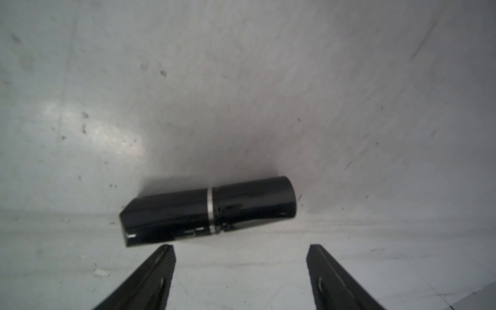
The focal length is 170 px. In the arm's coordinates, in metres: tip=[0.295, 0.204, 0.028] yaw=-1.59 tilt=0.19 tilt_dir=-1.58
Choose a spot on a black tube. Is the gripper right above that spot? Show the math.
Black tube: at (162, 217)
Spot straight below the gripper: (237, 230)
Offset right in the image ≈ -0.036 m
Offset up in the image ≈ 0.029 m
Image right, in the arm's axes = (cos(yaw), sin(yaw)) = (cos(-1.59), sin(-1.59)) = (-0.019, -1.000)
Image up, in the arm's axes = (-sin(yaw), cos(yaw)) = (1.000, -0.019)
Move = offset right · image right + offset up · image up = -0.036 · (-0.019, -1.000) + 0.029 · (1.000, -0.019) = (0.030, 0.035) m
New position = tip + move = (0.295, 0.204) + (0.030, 0.035) = (0.325, 0.239) m
Length of the move = √(0.030² + 0.035²) = 0.046 m
Lined up (within 0.02 m)? 0.046 ≥ 0.02, so no
